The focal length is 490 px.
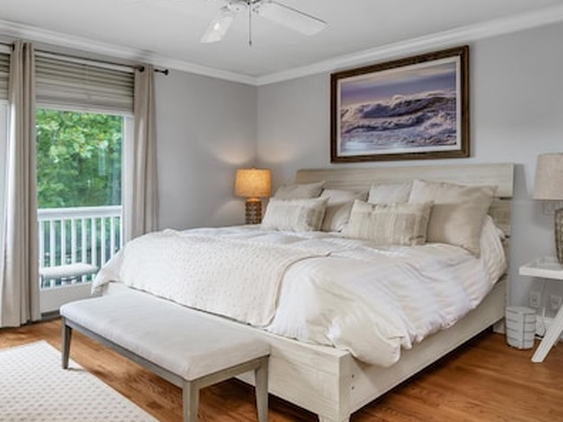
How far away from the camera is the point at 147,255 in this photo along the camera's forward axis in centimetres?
329

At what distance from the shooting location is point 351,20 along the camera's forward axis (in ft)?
12.1

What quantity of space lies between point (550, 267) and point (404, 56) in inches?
83.7

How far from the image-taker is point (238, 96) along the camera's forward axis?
5396 mm

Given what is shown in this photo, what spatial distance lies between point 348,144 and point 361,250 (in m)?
2.04

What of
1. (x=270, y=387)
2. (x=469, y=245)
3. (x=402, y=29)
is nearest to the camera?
(x=270, y=387)

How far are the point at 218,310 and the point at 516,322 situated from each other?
207 centimetres

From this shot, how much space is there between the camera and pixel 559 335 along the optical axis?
3360mm

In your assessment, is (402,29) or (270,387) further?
(402,29)

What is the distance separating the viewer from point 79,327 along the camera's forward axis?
2671 millimetres

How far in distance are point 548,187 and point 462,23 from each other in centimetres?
145

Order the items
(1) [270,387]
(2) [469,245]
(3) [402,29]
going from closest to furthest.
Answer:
(1) [270,387] → (2) [469,245] → (3) [402,29]

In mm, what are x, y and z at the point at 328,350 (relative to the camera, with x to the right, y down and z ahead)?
(197, 591, 2113)

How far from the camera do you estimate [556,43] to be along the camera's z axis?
3.56 m

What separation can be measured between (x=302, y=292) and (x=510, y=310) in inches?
75.7

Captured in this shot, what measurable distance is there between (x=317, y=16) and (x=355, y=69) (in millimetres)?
1143

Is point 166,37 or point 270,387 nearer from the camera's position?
point 270,387

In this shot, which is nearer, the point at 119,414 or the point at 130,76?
the point at 119,414

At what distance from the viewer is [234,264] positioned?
264 cm

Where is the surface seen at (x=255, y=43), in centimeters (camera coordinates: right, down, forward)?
(-23, -145, 424)

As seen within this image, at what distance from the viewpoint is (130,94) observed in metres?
4.40

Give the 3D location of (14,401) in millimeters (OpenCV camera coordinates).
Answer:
(-1363, 972, 2443)

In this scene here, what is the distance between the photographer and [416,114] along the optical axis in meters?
4.30
